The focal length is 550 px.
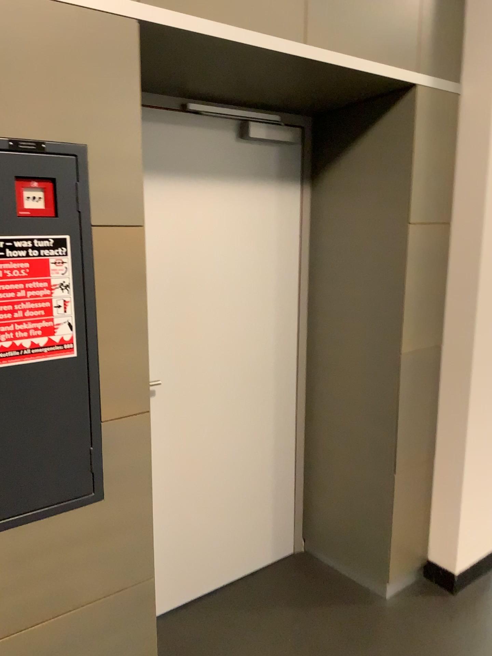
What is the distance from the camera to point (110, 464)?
4.77ft

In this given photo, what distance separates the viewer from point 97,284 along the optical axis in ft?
4.45

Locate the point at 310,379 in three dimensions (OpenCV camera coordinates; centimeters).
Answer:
(30, 27, 248)

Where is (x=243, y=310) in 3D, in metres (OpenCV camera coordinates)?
(-0.01, -0.04, 2.26)

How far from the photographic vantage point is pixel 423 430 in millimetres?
2283

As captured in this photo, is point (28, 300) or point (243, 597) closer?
point (28, 300)

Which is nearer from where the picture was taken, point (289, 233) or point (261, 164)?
point (261, 164)

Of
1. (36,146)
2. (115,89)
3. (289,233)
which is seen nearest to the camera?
(36,146)

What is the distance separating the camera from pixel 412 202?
6.70 feet

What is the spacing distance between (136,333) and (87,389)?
7.5 inches

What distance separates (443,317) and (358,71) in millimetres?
1033

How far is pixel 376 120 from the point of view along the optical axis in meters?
2.10

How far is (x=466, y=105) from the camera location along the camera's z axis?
2.09 metres

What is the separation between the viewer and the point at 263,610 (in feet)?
7.48

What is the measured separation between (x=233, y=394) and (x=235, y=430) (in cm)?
16

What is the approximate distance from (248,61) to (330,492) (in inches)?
71.9

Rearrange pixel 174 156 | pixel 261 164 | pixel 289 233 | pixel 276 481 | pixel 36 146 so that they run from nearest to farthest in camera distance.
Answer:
1. pixel 36 146
2. pixel 174 156
3. pixel 261 164
4. pixel 289 233
5. pixel 276 481

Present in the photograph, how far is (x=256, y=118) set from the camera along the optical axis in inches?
83.0

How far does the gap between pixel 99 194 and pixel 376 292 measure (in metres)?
1.26

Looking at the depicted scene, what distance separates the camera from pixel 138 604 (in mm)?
1589

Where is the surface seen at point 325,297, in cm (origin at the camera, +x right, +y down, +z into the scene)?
(35, -10, 239)

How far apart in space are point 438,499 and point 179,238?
5.15ft

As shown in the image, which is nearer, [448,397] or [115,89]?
[115,89]
